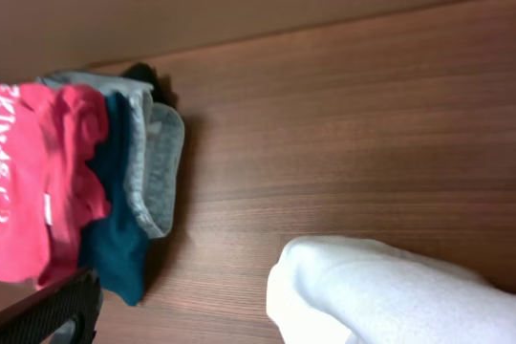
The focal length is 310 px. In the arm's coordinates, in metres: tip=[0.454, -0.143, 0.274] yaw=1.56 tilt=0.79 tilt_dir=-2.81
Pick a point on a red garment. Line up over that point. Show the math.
Red garment: at (44, 123)
Where the gripper would land: (331, 268)
Gap right in the picture ≈ -0.276 m
Gap up in the picture ≈ 0.144 m
Picture right, in the arm's axes = (cos(yaw), sin(yaw)) = (cos(1.56), sin(1.56)) = (0.011, 1.000)
Picture up, in the arm's axes = (-sin(yaw), cos(yaw)) = (-1.000, 0.011)
Move = gap right × picture right + gap up × picture up = -0.276 × (0.011, 1.000) + 0.144 × (-1.000, 0.011) = (-0.147, -0.274) m
Goal = tip + move = (0.454, -0.143) + (-0.147, -0.274) = (0.307, -0.417) m
Distance to move = √((-0.147)² + (-0.274)²) = 0.311 m
Lined up to begin with (within 0.02 m)? 0.311 ≥ 0.02, so no
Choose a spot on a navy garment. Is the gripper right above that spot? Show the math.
Navy garment: at (114, 238)
Where the gripper would land: (331, 268)
Gap right in the picture ≈ -0.238 m
Gap up in the picture ≈ 0.030 m
Picture right, in the arm's axes = (cos(yaw), sin(yaw)) = (cos(1.56), sin(1.56)) = (0.011, 1.000)
Picture up, in the arm's axes = (-sin(yaw), cos(yaw)) = (-1.000, 0.011)
Move = gap right × picture right + gap up × picture up = -0.238 × (0.011, 1.000) + 0.030 × (-1.000, 0.011) = (-0.033, -0.238) m
Goal = tip + move = (0.454, -0.143) + (-0.033, -0.238) = (0.421, -0.381) m
Distance to move = √((-0.033)² + (-0.238)²) = 0.240 m
Lined up (within 0.02 m)? 0.240 ≥ 0.02, so no
